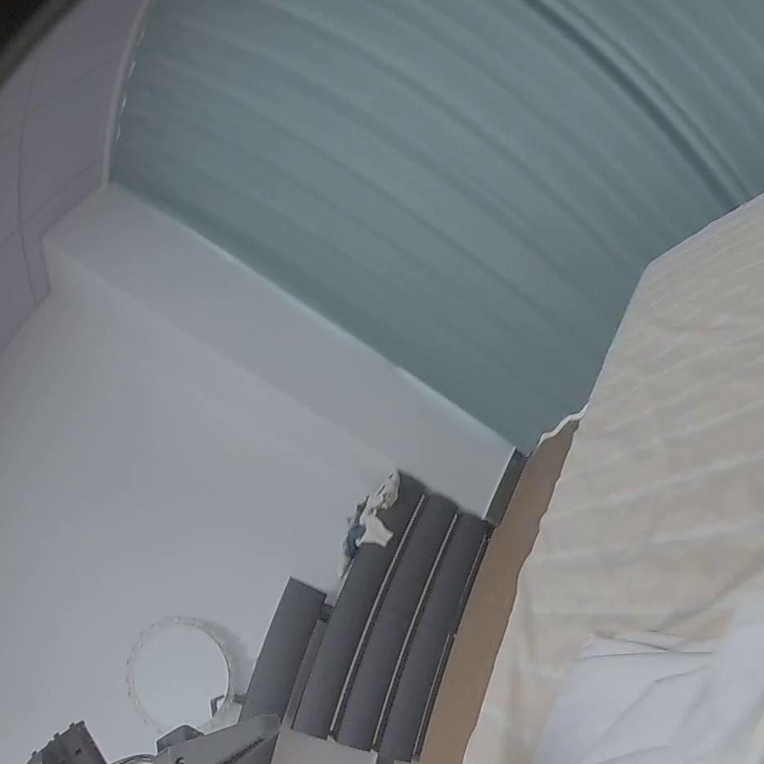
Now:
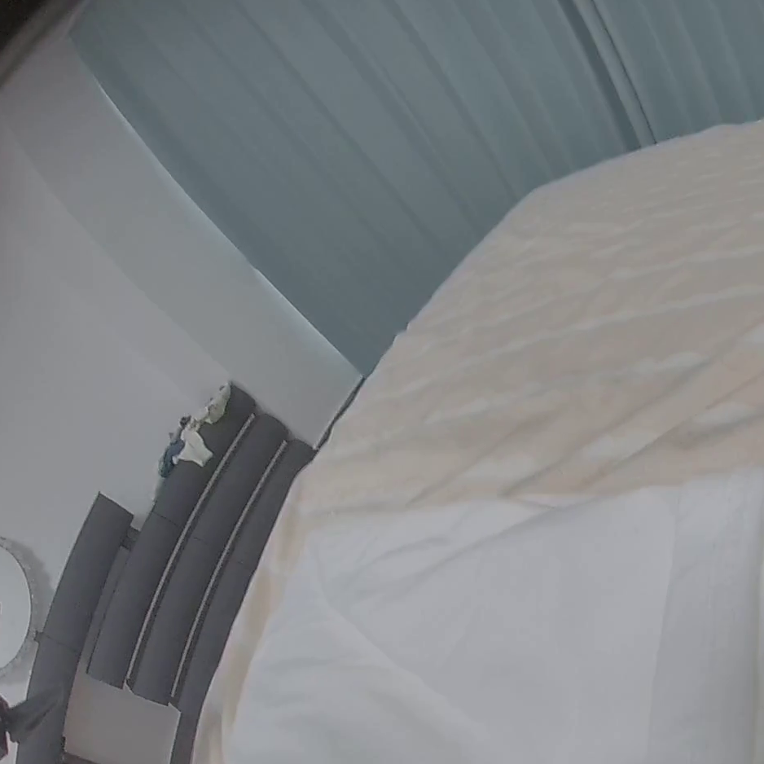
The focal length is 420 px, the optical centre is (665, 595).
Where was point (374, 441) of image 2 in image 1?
[598, 553]
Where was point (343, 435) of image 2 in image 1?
[555, 538]
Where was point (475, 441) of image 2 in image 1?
[716, 568]
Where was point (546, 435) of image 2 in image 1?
out of view
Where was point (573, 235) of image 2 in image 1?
[725, 329]
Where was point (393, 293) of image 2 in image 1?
[531, 372]
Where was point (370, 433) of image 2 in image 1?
[590, 543]
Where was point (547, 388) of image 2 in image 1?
out of view
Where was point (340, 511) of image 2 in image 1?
[586, 620]
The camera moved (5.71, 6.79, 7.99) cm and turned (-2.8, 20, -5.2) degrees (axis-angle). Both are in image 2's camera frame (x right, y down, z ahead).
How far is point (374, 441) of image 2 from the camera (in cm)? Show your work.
In image 1: (598, 553)
Lens distortion: too large to triangulate
Depth by eye: about 36.2 cm
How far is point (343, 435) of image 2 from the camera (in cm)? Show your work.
In image 1: (555, 538)
Lens distortion: too large to triangulate
Depth by eye: about 42.3 cm
